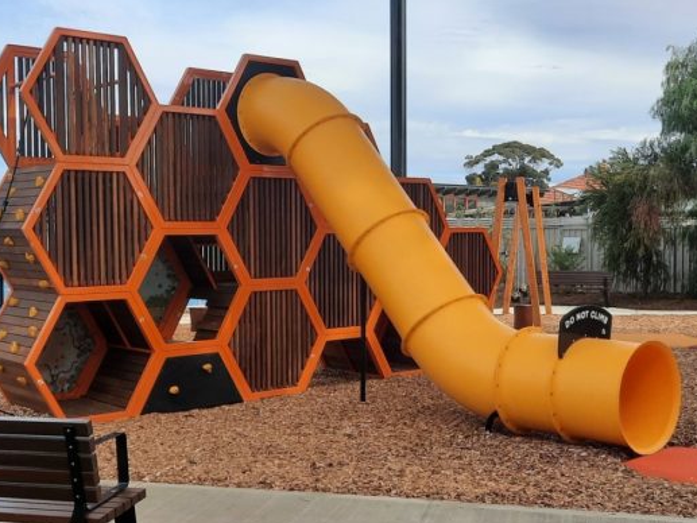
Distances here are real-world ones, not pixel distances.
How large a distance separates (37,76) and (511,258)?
10.6m

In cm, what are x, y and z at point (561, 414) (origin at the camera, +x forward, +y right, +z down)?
(683, 150, 108)

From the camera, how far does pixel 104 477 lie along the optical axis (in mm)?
6282

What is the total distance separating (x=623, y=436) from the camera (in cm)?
664

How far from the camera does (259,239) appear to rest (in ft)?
30.0

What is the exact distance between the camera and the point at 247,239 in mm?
9058

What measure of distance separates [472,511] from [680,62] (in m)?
19.3

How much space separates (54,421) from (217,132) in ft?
17.7

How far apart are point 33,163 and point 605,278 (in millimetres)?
15366

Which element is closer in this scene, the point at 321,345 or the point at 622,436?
the point at 622,436

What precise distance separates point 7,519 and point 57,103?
4692 mm

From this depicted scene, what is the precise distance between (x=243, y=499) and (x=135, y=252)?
10.7 feet

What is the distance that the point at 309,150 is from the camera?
862cm

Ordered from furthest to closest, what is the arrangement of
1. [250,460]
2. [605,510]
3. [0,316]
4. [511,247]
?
[511,247]
[0,316]
[250,460]
[605,510]

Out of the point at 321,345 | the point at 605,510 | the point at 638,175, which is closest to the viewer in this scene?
the point at 605,510

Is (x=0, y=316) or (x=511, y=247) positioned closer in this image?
(x=0, y=316)

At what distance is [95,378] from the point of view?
8991 millimetres

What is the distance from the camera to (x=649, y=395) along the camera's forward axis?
24.1 ft

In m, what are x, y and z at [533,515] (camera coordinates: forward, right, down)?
(5.23, 1.00, 1.37)

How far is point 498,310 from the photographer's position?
19.5 m

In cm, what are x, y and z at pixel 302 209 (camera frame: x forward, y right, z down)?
(954, -46, -51)

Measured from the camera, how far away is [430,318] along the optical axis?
303 inches

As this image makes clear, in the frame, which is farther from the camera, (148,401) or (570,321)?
(148,401)
